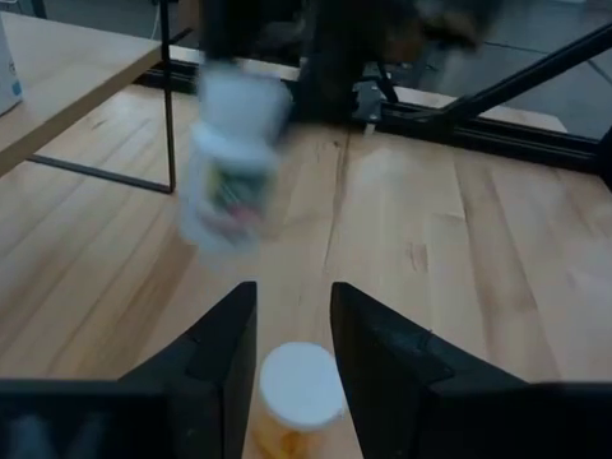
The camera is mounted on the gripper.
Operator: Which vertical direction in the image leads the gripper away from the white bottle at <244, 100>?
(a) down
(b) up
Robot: (a)
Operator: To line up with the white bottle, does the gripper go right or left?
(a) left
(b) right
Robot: (a)
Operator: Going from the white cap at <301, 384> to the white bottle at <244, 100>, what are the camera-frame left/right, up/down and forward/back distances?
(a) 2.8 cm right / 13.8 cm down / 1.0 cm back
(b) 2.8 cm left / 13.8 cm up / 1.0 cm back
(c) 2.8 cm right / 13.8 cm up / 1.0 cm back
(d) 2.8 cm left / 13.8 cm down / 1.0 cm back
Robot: (b)
